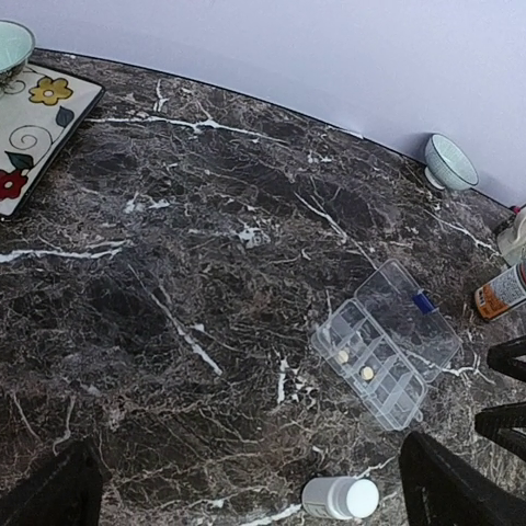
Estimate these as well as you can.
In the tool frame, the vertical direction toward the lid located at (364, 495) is down.
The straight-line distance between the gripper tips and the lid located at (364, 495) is 179 mm.
